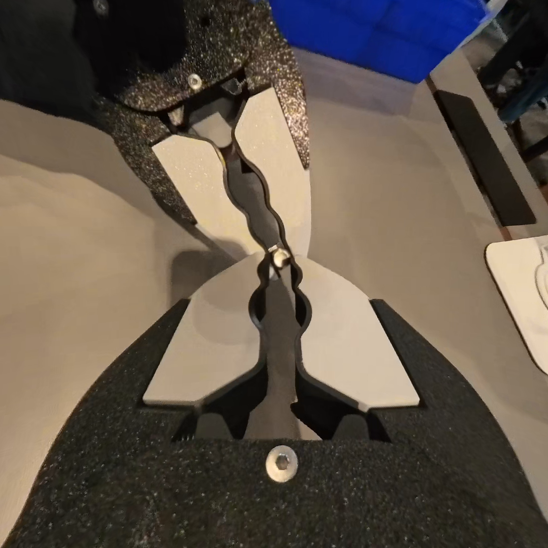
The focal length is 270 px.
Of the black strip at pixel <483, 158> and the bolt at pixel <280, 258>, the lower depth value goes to the bolt.
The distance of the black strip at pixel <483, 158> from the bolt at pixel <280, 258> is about 46.9 centimeters.
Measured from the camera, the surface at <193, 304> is 9.2 centimeters away.
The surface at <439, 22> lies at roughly 33.2 centimeters from the camera.
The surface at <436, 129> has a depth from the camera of 40.0 centimeters.
